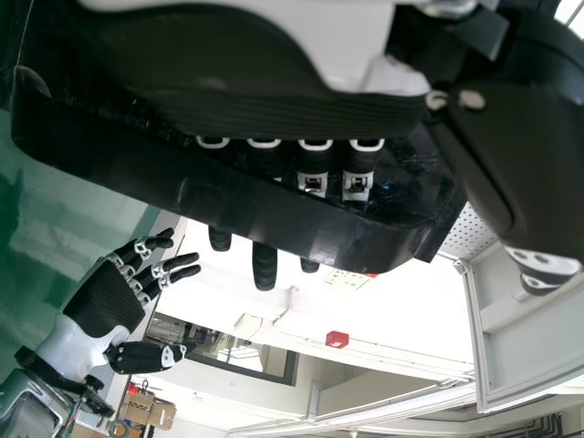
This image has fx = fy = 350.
I want to know how far pixel column 286, row 403 is from the camera. Answer in feet. Roughly is fine.
around 9 ft

Between pixel column 563, row 419 and pixel column 137, row 286, which is at greater depth?
pixel column 563, row 419

Pixel column 235, row 289 or pixel column 498, row 367: which one is farther away from the camera?
pixel column 235, row 289

